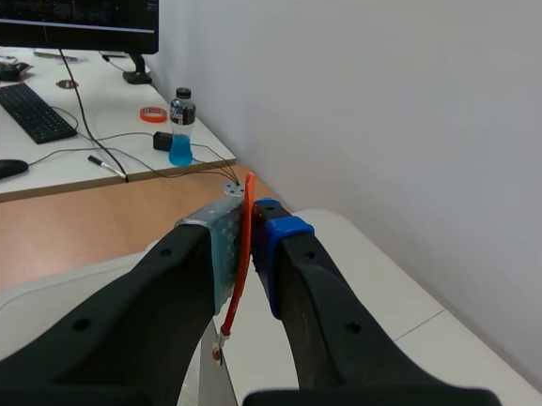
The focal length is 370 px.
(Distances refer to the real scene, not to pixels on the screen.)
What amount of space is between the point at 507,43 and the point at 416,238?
367 millimetres

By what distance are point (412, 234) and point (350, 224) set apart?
153 millimetres

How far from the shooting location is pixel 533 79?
50.1 centimetres

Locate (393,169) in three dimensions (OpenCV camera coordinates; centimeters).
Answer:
(24.4, -6.8, 72.6)

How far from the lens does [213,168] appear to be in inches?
44.96

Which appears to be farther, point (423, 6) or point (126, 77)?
point (126, 77)

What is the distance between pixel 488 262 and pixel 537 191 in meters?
0.144

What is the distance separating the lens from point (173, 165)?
1.087 m

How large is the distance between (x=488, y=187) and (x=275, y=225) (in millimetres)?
595

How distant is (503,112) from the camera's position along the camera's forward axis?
21.30 inches

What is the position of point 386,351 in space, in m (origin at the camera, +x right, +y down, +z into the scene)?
(0.019, 0.025, 0.060)

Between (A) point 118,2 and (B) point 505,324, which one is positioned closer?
(B) point 505,324

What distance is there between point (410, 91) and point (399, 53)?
72 millimetres

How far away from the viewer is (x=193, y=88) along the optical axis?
4.498 ft

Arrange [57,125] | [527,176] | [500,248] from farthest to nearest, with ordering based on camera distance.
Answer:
[57,125] > [500,248] > [527,176]

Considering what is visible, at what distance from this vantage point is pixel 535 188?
0.526 m

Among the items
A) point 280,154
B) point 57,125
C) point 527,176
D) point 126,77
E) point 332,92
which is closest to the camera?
point 527,176

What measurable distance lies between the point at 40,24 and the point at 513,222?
1.370 metres

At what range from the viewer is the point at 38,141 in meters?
1.050

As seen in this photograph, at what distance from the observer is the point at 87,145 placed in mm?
1089

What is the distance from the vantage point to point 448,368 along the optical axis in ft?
1.470

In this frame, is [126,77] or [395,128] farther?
[126,77]

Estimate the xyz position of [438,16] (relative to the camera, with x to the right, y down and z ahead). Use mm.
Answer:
(276, -309, 591)
